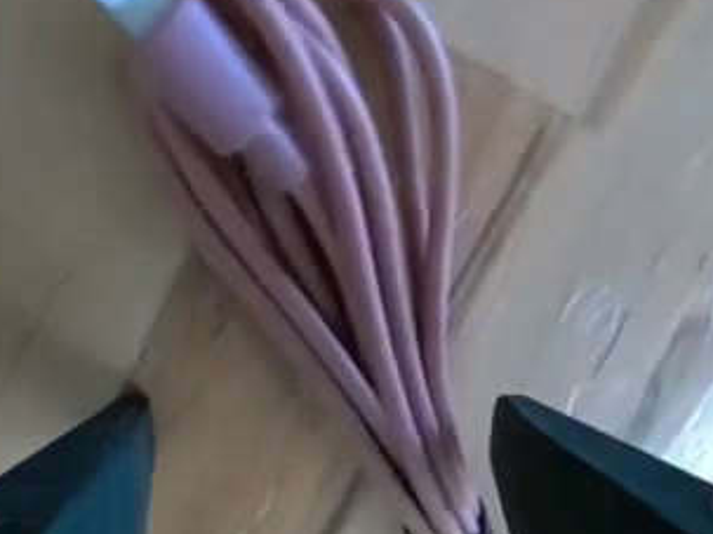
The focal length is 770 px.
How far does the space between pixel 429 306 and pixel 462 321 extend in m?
0.011

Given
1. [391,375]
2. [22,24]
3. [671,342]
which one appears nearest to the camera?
[22,24]

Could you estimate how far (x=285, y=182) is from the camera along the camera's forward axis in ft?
0.275

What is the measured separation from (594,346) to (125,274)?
68 millimetres

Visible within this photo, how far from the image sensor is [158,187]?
0.086 metres

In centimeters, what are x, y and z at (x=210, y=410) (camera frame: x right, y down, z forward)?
(-2.0, 1.9, 10.0)

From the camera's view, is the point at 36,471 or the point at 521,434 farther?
the point at 521,434

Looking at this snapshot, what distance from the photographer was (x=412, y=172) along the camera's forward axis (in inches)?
3.59

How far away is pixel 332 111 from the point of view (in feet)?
0.270

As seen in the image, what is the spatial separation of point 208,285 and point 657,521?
2.13 inches

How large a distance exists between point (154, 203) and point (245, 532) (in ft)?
0.173

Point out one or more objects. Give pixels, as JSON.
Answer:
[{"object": "pale pink bundled USB cable", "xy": [354, 201]}]

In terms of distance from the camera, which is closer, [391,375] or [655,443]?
[391,375]

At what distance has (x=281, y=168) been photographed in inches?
3.26

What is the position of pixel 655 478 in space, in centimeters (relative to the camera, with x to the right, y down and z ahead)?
(3.0, 2.2, 8.1)

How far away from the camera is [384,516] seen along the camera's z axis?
0.115 m

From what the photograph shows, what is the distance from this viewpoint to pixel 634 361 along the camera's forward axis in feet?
0.387

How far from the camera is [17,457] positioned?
9.4 cm
